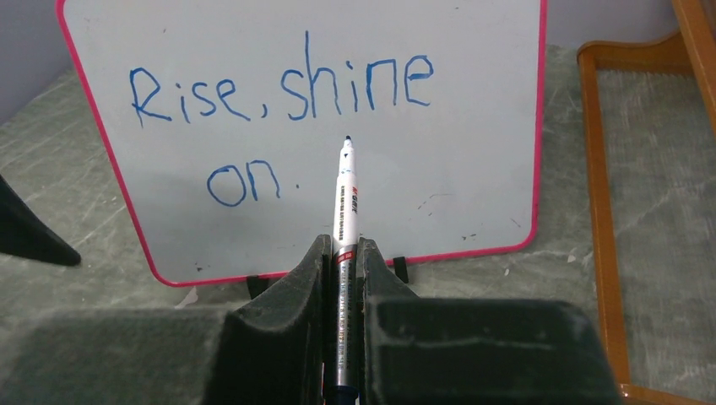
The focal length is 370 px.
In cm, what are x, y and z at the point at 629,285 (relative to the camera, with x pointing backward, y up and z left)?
(-38.6, -9.0, -28.1)

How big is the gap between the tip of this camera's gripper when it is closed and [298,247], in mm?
251

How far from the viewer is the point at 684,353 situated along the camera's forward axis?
0.35m

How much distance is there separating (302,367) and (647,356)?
1.359 ft

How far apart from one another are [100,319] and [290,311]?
4.7 centimetres

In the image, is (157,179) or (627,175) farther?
(627,175)

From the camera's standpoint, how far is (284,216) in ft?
1.24

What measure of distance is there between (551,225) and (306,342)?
426 millimetres

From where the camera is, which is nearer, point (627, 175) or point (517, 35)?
point (517, 35)

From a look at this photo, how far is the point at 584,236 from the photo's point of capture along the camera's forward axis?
0.42 metres

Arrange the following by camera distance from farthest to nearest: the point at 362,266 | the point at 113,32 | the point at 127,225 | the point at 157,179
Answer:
the point at 127,225 → the point at 157,179 → the point at 113,32 → the point at 362,266

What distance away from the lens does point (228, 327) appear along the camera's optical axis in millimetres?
40

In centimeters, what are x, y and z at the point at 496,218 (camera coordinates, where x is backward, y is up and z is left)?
(-38.0, -1.9, -13.6)

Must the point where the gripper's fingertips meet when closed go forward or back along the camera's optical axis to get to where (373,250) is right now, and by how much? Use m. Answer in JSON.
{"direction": "back", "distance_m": 0.019}

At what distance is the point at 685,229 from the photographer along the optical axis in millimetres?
413

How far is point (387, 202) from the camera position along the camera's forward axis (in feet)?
1.22

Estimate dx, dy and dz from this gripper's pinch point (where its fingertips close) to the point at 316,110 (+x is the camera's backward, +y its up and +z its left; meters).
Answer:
(-0.191, 0.102, 0.039)

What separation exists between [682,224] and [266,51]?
0.49 meters

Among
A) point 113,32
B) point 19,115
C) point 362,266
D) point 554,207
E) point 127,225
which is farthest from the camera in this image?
point 19,115

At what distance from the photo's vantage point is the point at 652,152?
1.554 ft

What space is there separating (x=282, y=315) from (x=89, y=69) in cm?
36.8

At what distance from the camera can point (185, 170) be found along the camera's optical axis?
0.36 meters

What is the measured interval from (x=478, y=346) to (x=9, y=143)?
829mm

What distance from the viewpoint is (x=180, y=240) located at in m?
0.39

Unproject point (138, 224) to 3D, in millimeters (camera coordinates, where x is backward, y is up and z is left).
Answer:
(-378, -25, 236)

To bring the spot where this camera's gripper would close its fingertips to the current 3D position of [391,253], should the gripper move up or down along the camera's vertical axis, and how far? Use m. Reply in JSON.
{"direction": "down", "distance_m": 0.038}

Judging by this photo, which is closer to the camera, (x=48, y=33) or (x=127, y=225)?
(x=127, y=225)
